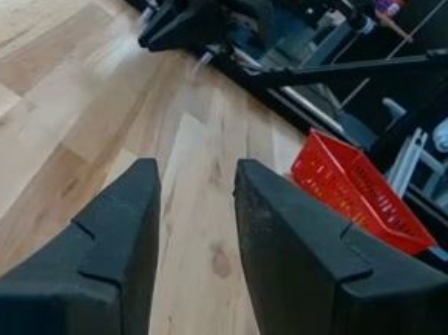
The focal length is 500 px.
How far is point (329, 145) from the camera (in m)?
0.611
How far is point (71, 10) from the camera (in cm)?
58.4
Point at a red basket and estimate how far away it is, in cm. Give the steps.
Location: (332, 170)
Opposite edges: (302, 151), (430, 234)
Size in the image = √((430 - 302)² + (234 - 151)²) = 153 px
Actual size ≈ 16.7 cm
Depth = focal length · actual size / size in the image = 500 · 16.7 / 153 = 54.6 cm
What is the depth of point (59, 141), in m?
0.376
